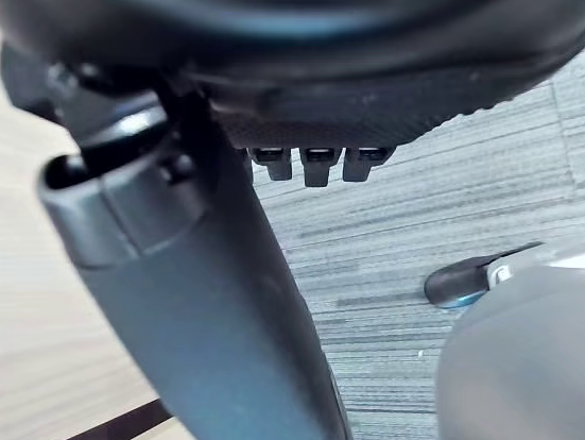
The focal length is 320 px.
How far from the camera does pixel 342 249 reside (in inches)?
24.61

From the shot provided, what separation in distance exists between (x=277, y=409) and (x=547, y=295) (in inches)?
6.85

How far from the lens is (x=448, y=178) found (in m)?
0.561

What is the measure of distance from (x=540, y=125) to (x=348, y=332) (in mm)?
468

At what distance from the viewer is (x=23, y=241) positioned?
0.329 metres

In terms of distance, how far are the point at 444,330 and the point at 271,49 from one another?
59.6 centimetres

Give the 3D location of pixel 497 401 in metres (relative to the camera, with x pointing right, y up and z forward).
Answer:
(0.097, -0.086, 0.148)

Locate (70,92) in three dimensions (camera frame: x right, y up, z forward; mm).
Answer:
(-30, 17, 44)

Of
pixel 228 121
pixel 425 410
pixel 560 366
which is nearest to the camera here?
pixel 228 121

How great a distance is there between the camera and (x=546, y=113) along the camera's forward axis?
513 millimetres

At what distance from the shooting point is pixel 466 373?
0.169 meters

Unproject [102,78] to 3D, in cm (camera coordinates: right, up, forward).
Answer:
(-2.6, 1.9, 4.5)

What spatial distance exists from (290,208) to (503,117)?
408mm

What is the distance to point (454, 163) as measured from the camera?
0.559 m

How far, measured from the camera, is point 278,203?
697 mm

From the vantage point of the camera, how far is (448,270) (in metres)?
0.524

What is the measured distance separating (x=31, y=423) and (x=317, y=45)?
17.20 inches

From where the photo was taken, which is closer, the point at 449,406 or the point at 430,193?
the point at 449,406

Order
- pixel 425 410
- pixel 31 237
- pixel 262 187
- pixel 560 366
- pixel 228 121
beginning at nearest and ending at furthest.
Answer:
pixel 228 121 → pixel 560 366 → pixel 31 237 → pixel 425 410 → pixel 262 187

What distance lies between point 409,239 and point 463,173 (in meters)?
0.142

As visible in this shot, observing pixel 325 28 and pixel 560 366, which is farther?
pixel 560 366

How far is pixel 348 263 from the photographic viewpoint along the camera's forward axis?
2.023 ft
